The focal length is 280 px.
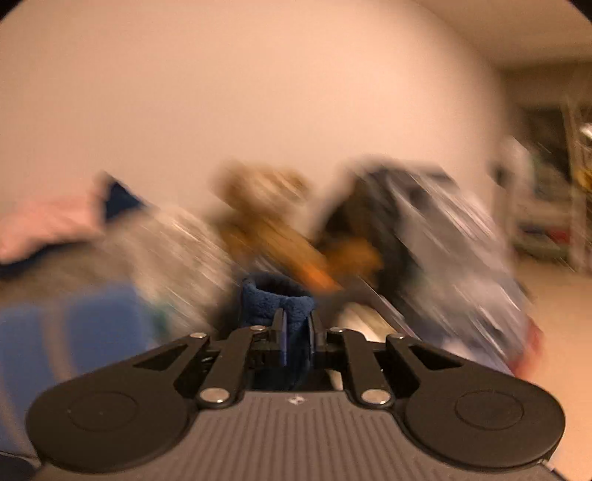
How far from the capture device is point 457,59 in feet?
4.90

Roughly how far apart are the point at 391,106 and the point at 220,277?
3.786 feet

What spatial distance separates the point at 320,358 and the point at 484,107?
2.71 metres

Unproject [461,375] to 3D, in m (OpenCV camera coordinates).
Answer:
(0.044, 0.033, 0.058)

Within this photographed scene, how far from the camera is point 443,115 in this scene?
4.616ft

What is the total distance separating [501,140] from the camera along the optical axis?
2.04 m

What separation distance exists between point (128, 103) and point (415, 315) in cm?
93.7

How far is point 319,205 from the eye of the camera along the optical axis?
98.3 cm

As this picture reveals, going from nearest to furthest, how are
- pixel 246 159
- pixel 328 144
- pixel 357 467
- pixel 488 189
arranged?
pixel 357 467 → pixel 246 159 → pixel 328 144 → pixel 488 189

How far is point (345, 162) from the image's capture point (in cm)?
103.0

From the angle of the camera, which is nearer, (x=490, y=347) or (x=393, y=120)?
(x=490, y=347)

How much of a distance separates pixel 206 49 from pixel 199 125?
28.4cm

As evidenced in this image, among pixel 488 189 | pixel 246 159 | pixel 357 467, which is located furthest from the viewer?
pixel 488 189

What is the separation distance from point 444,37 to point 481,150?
0.96 m

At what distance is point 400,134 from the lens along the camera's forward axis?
1.20 metres

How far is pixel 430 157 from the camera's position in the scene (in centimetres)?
135.3

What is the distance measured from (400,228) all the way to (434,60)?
151.6 cm

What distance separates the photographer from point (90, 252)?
46.7 centimetres

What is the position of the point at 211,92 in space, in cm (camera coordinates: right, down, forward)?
(-26.5, -49.6, 73.4)

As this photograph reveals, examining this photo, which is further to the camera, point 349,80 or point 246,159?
point 349,80

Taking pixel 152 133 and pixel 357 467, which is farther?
pixel 152 133

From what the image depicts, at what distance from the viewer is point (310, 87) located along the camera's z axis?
909 millimetres

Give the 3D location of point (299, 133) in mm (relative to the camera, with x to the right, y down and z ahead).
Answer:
(12, -416, 911)
